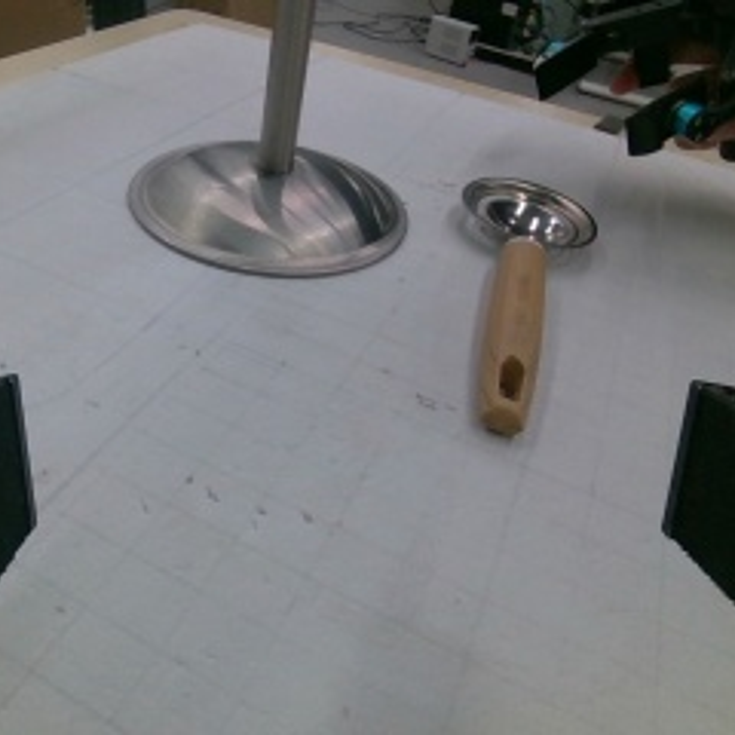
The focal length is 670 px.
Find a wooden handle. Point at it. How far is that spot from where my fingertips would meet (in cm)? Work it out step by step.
Where the fingertips would meet: at (338, 411), depth ≈ 11.4 cm
Wooden handle: at (512, 326), depth ≈ 27.3 cm
Ahead = object depth - fingertip depth = 27.3 - 11.4 = 15.9 cm
Right of the fingertips ≈ 8.5 cm
Down from the fingertips ≈ -2.5 cm
Total distance = sqrt(ahead^2 + right^2 + down^2) = sqrt(15.9^2 + 8.5^2 + (-2.5)^2) = 18.2 cm
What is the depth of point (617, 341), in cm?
30.5
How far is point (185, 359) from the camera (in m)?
0.257
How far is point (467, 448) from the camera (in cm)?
24.0
